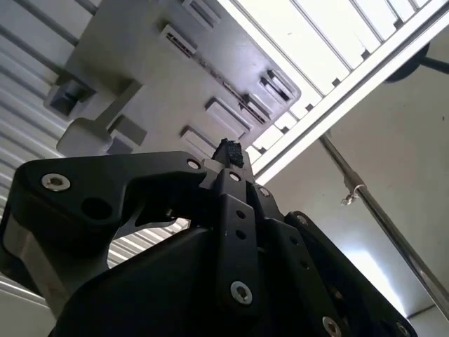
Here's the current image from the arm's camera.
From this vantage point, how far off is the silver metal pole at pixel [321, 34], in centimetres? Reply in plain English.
Depth: 29.1 centimetres.
